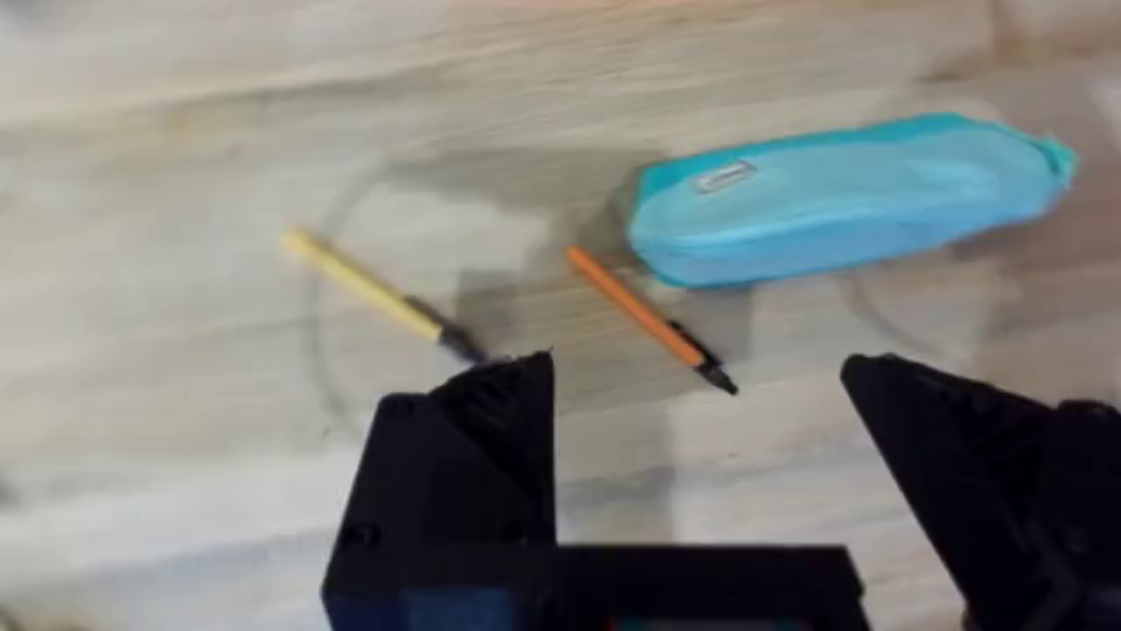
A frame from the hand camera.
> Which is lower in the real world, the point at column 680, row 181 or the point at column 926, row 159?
The point at column 680, row 181 is lower.
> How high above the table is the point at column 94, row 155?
It's 0.000 metres up.
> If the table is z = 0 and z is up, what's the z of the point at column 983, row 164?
Its height is 0.075 metres.
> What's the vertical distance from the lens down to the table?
It's 0.410 metres up.
